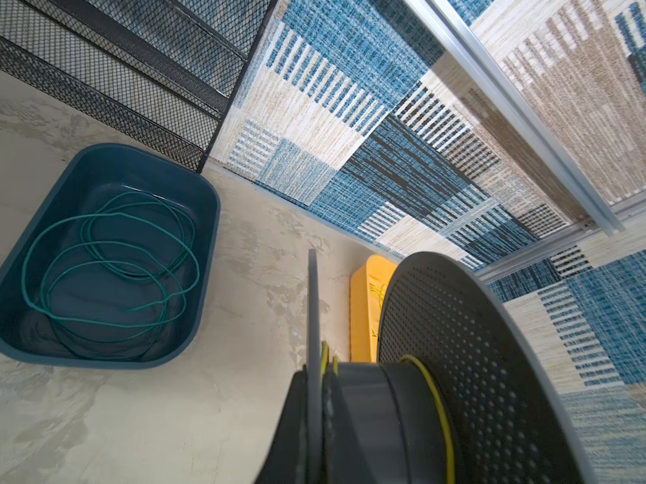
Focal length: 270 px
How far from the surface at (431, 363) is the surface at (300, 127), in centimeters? 44.1
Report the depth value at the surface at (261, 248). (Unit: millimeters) 475
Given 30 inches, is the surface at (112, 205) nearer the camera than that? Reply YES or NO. YES
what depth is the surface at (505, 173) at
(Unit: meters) 0.564
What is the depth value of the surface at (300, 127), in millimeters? 484
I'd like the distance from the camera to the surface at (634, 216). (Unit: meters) 0.603
